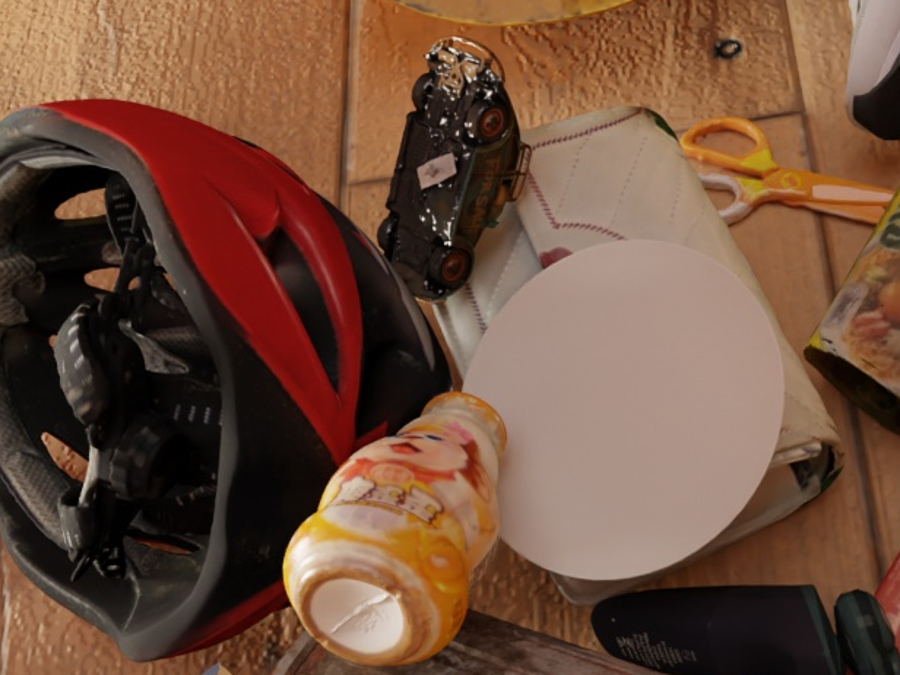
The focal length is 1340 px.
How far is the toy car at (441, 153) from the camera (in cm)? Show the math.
Edge pixels: (485, 48), (424, 300)
True size ≈ 11.0 cm
Size in the image = √((485 − 424)² + (300 − 48)²) = 259 px
Distance = focal length × true size / size in the image = 1340 × 11.0 / 259 = 56.9 cm
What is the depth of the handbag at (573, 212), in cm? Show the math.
Edge pixels: (522, 132), (752, 533)
True size ≈ 20.6 cm
Size in the image = √((752 − 522)² + (533 − 132)²) = 462 px
Distance = focal length × true size / size in the image = 1340 × 20.6 / 462 = 59.7 cm
